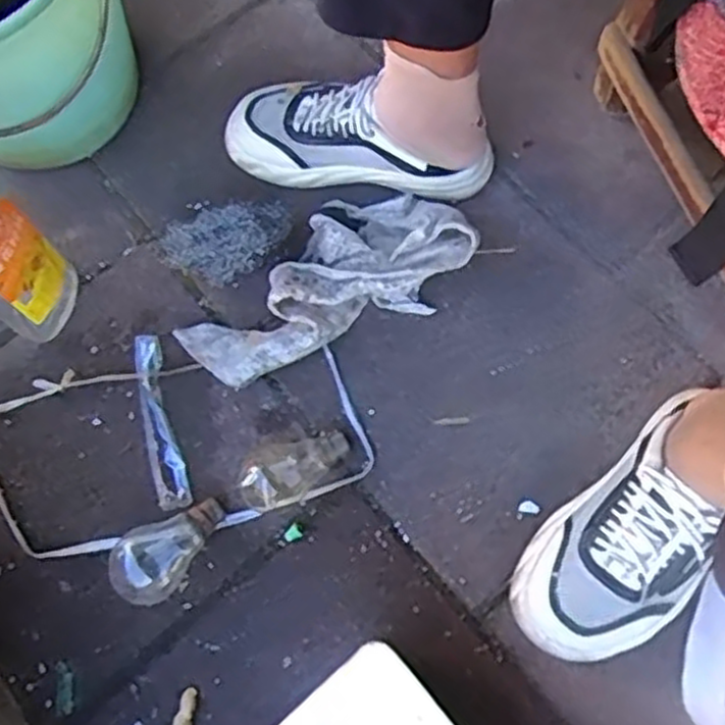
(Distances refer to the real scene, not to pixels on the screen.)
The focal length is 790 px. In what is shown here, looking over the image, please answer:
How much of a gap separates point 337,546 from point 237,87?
47.3cm

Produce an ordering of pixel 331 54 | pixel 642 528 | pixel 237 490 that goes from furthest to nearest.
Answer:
1. pixel 331 54
2. pixel 237 490
3. pixel 642 528

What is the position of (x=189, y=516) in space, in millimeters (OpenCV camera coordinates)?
(-141, 121, 653)

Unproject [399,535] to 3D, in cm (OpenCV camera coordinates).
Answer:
(2.9, 13.9, 66.6)

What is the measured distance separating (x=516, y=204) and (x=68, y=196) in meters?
0.437

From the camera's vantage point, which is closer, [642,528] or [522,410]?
[642,528]

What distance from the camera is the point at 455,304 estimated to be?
0.720 meters

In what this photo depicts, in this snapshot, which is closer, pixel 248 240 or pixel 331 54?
pixel 248 240

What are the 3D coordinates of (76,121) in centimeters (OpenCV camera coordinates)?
(-26.2, -22.2, 70.1)

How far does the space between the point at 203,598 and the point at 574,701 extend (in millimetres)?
296

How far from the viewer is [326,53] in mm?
810

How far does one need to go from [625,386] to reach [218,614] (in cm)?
38.9

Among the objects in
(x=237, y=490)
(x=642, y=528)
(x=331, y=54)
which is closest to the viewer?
(x=642, y=528)

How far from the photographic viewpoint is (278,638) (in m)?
0.648

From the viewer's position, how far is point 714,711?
1.971 ft

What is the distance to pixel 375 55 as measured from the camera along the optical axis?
810mm

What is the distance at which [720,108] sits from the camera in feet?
1.493

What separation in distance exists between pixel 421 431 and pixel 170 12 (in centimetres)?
54.0

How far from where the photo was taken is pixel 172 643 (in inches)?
25.34

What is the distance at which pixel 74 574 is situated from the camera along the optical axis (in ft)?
2.166

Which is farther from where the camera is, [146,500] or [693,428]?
[146,500]

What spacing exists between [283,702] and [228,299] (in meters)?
0.334

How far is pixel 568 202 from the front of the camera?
2.472 feet
